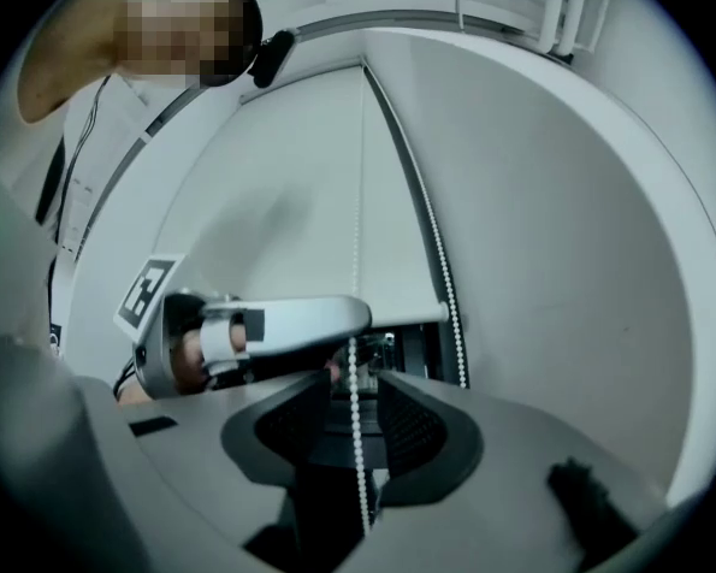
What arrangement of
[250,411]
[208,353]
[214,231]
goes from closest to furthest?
[250,411] < [208,353] < [214,231]

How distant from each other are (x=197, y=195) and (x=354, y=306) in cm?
61.5

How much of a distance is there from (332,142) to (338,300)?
0.411 meters

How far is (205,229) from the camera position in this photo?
0.332 meters

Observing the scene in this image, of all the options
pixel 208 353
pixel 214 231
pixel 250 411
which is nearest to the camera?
pixel 250 411

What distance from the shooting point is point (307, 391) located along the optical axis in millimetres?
78

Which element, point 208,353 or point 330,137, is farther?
point 330,137

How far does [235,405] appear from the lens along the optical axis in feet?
0.160

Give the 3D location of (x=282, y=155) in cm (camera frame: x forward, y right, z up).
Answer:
(35.9, -18.3, 31.5)

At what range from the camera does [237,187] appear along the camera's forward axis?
1.160 ft

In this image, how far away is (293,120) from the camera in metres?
0.422

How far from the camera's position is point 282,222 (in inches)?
11.40

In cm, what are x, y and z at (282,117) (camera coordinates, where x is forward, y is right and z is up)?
(45.3, -26.0, 58.1)

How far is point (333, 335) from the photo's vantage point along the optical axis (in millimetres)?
95

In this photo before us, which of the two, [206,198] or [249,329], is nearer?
[249,329]

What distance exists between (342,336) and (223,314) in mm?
69

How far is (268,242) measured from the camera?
281 millimetres

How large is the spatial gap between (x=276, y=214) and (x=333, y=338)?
0.291 metres

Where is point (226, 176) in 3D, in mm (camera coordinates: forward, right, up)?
(384, -362, 302)

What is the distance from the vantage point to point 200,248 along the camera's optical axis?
1.038 feet

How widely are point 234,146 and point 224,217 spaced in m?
0.378

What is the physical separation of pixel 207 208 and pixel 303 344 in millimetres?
494
